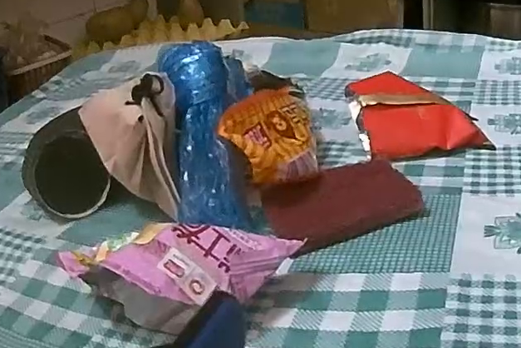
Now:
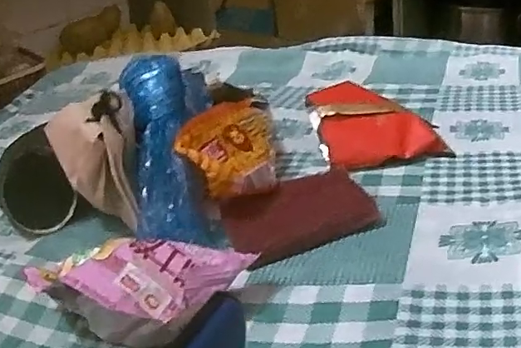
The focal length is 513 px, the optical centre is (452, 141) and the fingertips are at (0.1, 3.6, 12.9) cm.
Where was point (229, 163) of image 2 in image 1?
[273, 149]
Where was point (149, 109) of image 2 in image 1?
[190, 94]
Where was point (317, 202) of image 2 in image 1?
[360, 191]
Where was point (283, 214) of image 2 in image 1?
[326, 202]
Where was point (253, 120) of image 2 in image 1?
[294, 108]
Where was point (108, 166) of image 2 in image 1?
[147, 150]
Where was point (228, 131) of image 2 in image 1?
[270, 117]
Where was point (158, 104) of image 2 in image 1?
[199, 89]
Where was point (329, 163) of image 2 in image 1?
[370, 153]
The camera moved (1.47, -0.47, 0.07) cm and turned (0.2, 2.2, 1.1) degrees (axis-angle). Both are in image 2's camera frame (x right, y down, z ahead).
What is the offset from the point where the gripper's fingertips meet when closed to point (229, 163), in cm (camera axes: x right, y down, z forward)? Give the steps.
Match in image 1: (273, 149)
Lens distortion: too large to triangulate
Estimated depth ≈ 26.8 cm
Right of the camera ≈ -12.6 cm
Down from the camera ≈ 1.2 cm
From the fingertips = (right, down, depth) − fingertips = (-12.6, 1.2, 26.8) − (0.1, 3.6, 12.9) = (-12.7, -2.4, 13.9) cm
Between the fingers? no
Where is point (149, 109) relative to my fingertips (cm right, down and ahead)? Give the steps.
Match in image 1: (190, 94)
Lens distortion: too large to triangulate
Estimated depth ≈ 26.1 cm
Right of the camera ≈ -17.7 cm
Down from the camera ≈ -1.9 cm
From the fingertips = (right, down, depth) − fingertips = (-17.7, -1.9, 26.1) − (0.1, 3.6, 12.9) = (-17.8, -5.5, 13.2) cm
Between the fingers? no
